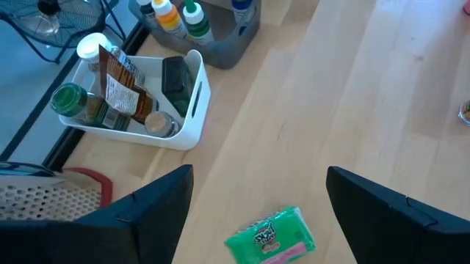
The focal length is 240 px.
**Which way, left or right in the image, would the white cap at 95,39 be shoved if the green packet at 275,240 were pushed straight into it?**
left

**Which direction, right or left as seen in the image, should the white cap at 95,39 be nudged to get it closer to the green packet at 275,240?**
right

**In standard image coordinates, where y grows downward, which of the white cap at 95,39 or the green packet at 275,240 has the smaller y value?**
the white cap

